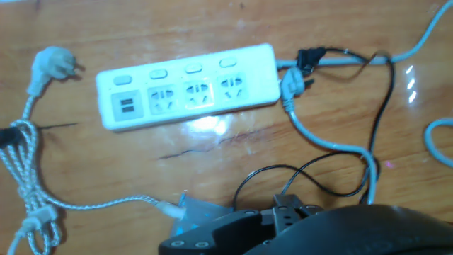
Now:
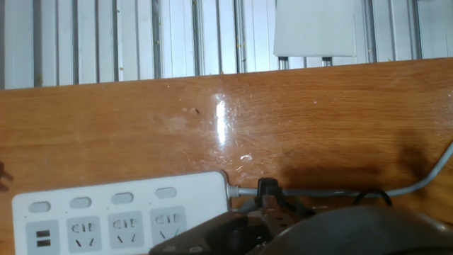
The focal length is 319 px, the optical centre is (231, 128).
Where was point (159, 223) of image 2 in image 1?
[224, 86]
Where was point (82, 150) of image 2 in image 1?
[146, 42]
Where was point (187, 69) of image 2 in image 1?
out of view
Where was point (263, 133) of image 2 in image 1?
[296, 21]
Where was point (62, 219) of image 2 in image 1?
[143, 89]
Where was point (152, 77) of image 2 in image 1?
out of view
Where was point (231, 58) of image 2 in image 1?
out of view
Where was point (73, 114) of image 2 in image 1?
[136, 12]
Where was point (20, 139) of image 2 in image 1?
[89, 35]
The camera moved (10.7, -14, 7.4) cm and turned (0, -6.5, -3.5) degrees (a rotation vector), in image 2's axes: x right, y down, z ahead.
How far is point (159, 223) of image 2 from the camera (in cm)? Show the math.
Same point in image 1: (224, 86)
Lens distortion: small
Without the rotation = (224, 86) rotated by (0, 6.5, 3.5) degrees = (263, 87)
Disparity in y = 87 − 223 = -136 px
Pixels from centre = 87 − 128 = -41 px
Depth = (focal length × move down − pixels from centre × move ahead) / disparity = (319 × (-14) − (-41) × 7.4) / (-136) = (-4466 − (-303.4)) / (-136) = -4162.6 / (-136) = 30.6 cm
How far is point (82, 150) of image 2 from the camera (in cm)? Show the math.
Same point in image 1: (146, 42)
Lens distortion: small
Without the rotation = (146, 42) rotated by (0, 6.5, 3.5) degrees = (189, 40)
Disparity in y = 40 − 150 = -110 px
Pixels from centre = 40 − 128 = -88 px
Depth = (focal length × move down − pixels from centre × move ahead) / disparity = (319 × (-14) − (-88) × 7.4) / (-110) = (-4466 − (-651.2)) / (-110) = -3814.8 / (-110) = 34.7 cm
